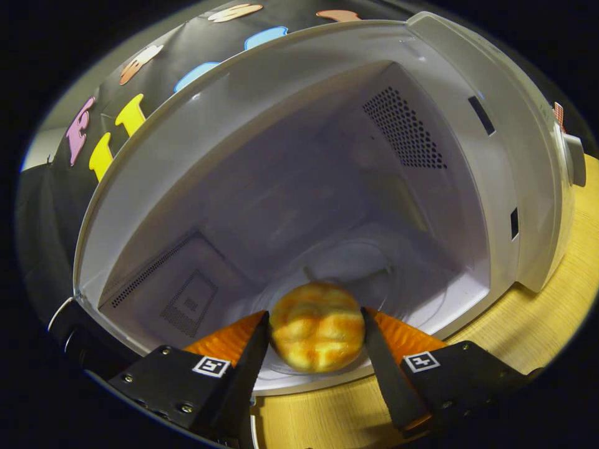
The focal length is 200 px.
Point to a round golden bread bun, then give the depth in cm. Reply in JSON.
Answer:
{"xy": [317, 327], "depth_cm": 10.5}

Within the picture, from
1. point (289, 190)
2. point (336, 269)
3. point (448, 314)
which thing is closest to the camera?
point (448, 314)

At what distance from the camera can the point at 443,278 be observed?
0.13m

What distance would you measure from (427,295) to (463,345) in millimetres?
76

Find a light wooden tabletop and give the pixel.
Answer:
(570,262)

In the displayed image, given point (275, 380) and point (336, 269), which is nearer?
point (275, 380)

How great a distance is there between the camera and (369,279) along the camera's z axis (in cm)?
18.3

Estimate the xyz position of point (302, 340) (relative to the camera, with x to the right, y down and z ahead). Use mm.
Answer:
(1, 78, 102)

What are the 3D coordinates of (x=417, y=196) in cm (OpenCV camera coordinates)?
(8.4, -2.4, 12.8)

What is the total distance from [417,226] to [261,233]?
8.37 inches

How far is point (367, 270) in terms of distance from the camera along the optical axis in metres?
0.20

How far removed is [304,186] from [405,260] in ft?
0.53

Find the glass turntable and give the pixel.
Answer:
[439,299]

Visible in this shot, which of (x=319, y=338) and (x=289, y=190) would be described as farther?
(x=289, y=190)

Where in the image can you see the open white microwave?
(282, 100)

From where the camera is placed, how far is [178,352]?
0.07 meters

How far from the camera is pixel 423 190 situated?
4.53 inches

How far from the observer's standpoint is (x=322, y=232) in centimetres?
28.8

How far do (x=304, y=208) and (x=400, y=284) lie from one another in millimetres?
168

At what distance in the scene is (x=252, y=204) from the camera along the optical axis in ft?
0.90

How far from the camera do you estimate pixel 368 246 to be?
22.3 centimetres
